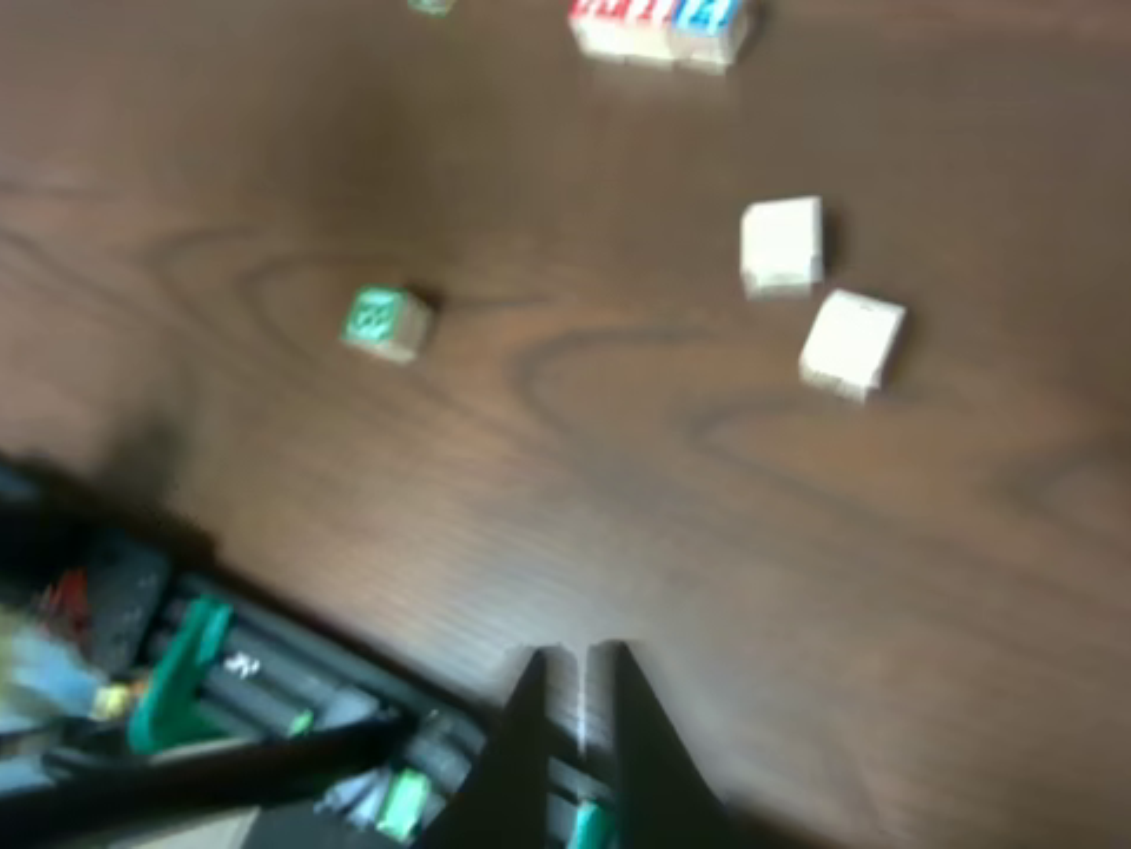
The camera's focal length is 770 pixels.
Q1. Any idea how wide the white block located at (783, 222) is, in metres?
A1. 0.034 m.

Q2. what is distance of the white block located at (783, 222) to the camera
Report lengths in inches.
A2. 13.6 in.

